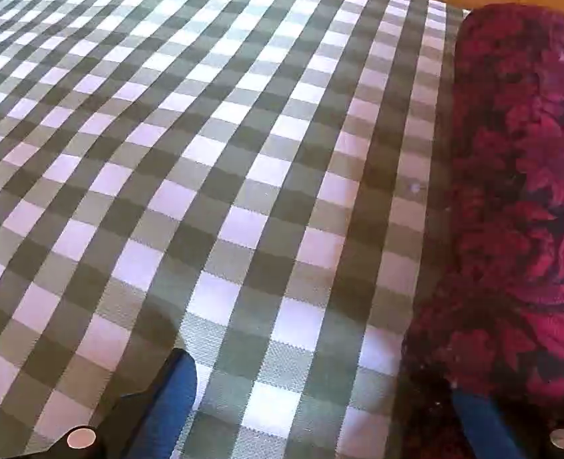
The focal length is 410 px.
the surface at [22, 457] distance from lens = 7 centimeters
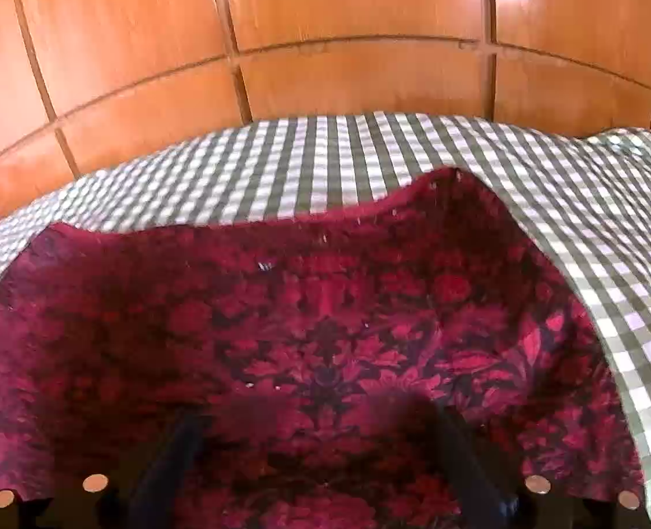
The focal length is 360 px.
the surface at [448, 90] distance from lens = 52 centimeters
